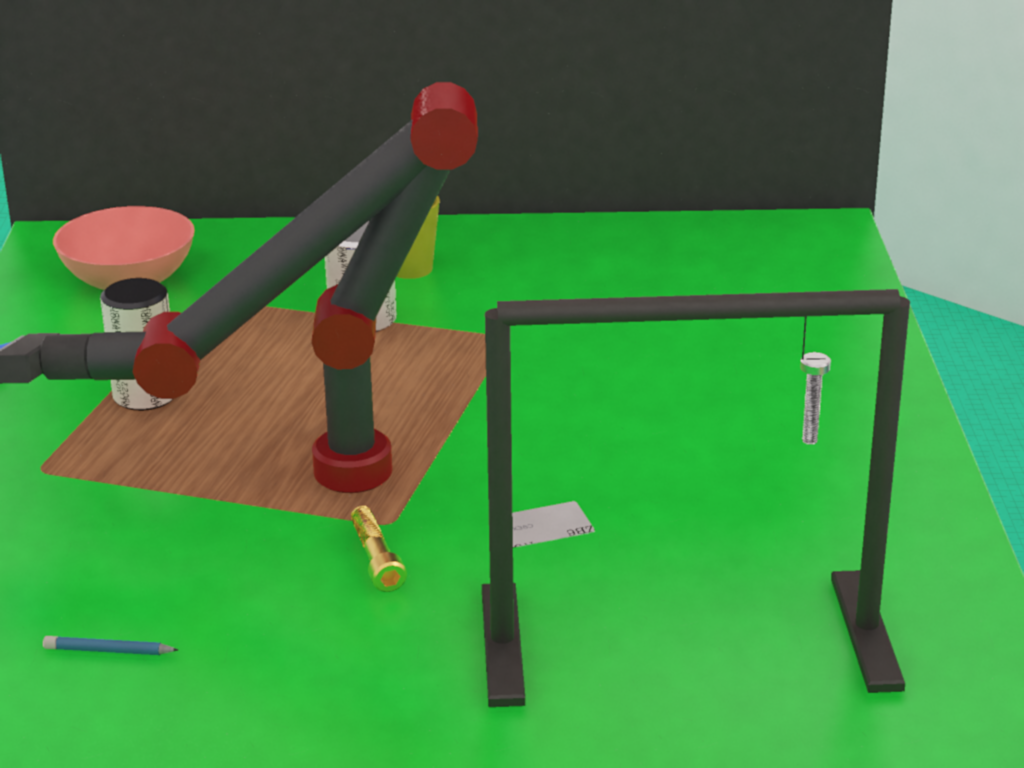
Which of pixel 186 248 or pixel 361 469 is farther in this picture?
pixel 186 248

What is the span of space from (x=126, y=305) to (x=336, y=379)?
10.30 inches

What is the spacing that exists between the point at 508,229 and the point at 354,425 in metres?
0.601

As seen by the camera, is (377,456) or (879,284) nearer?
(377,456)

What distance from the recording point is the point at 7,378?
1.780 metres

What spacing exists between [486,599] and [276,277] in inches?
13.35

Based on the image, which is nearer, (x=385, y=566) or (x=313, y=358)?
(x=385, y=566)

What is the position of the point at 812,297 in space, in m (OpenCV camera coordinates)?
(0.228, -0.066, 1.509)

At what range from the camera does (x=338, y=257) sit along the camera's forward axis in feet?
6.933

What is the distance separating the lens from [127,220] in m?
2.326

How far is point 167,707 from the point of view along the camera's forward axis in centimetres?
159.7

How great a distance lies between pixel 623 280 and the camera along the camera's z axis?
89.24 inches

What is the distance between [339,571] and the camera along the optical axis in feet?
5.783

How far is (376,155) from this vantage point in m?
1.730

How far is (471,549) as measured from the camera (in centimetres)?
179.1

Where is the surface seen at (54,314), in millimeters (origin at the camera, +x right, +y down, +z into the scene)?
(-509, -77, 2207)

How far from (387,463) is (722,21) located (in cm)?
77.1
